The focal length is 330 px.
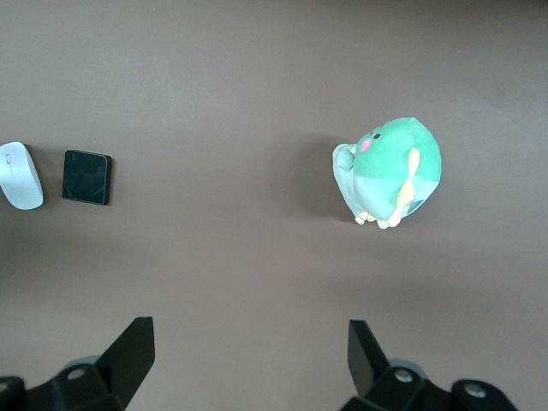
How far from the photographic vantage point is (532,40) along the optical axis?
516 mm

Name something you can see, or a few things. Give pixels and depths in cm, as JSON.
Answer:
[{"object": "mouse", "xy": [21, 175], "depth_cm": 53.8}]

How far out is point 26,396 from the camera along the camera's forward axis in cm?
10.2

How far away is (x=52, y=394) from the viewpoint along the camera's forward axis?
10.0 centimetres

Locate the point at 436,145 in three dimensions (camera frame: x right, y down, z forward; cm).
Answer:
(18.8, -7.2, 38.8)

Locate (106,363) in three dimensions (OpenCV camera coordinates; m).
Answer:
(-0.058, 0.054, 0.113)

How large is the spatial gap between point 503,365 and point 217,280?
0.535m

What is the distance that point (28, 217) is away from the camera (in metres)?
0.574

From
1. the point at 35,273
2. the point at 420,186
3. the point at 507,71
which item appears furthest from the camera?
the point at 35,273

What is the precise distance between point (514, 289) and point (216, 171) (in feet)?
1.819

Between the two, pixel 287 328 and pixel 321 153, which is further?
pixel 287 328

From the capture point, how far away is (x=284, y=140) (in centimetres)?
54.7

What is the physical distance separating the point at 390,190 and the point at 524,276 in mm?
380

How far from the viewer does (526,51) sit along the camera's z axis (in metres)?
0.519

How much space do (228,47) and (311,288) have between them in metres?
0.425

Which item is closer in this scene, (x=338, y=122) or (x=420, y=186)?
(x=420, y=186)

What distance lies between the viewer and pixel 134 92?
541 mm

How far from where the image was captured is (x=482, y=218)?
0.557 meters
